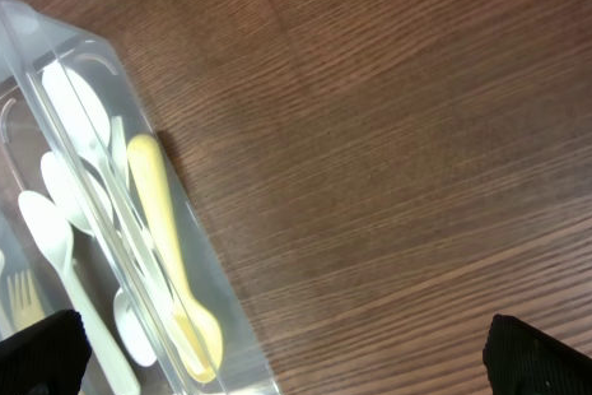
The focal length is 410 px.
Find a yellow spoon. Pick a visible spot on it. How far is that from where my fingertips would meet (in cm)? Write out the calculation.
Where the fingertips would meet: pixel (284, 332), depth ≈ 9.5 cm
Yellow spoon: pixel (145, 157), depth ≈ 24.7 cm
Forward = object depth − fingertip depth = 24.7 − 9.5 = 15.2 cm
Right of the fingertips ≈ -8.3 cm
Down from the fingertips ≈ -4.9 cm
Distance = √(forward² + right² + down²) = √(15.2² + (-8.3)² + (-4.9)²) = 18.0 cm
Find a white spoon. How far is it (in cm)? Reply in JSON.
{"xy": [47, 224], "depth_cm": 26.7}
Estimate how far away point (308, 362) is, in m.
0.262
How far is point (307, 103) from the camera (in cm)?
24.0
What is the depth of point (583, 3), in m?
0.205
